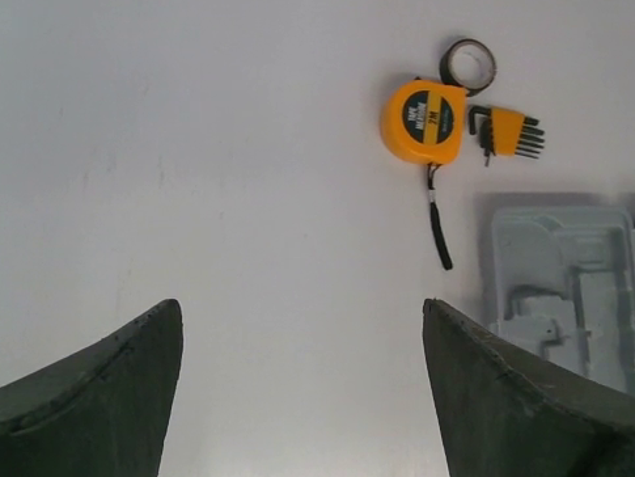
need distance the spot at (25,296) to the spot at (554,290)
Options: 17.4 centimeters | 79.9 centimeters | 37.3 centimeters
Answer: 37.3 centimeters
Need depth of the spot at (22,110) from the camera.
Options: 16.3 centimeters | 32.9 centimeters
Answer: 32.9 centimeters
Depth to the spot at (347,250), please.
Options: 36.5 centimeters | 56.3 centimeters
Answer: 36.5 centimeters
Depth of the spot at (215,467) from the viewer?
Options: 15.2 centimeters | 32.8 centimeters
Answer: 32.8 centimeters
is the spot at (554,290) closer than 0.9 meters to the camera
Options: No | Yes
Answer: Yes
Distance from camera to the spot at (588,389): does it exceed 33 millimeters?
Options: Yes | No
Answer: Yes
